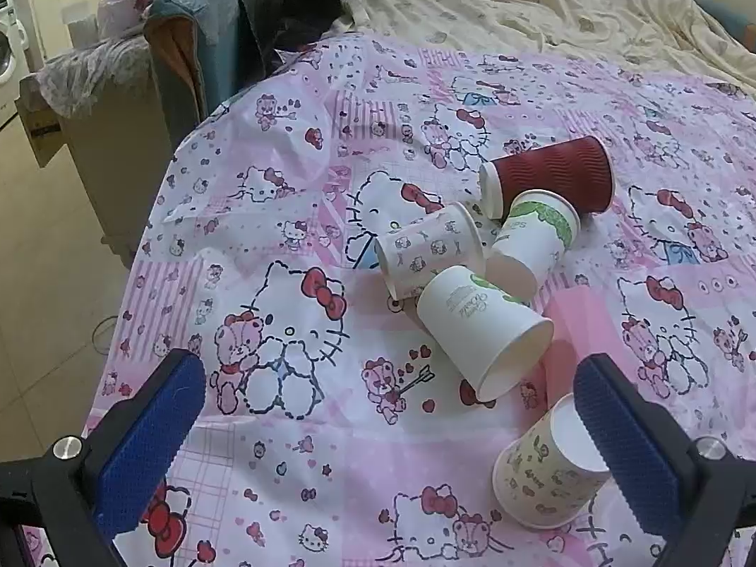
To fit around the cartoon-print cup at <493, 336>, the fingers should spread 5.7 centimetres.
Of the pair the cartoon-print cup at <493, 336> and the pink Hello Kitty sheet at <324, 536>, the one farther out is the cartoon-print cup.
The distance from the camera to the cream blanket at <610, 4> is 119.9 centimetres.
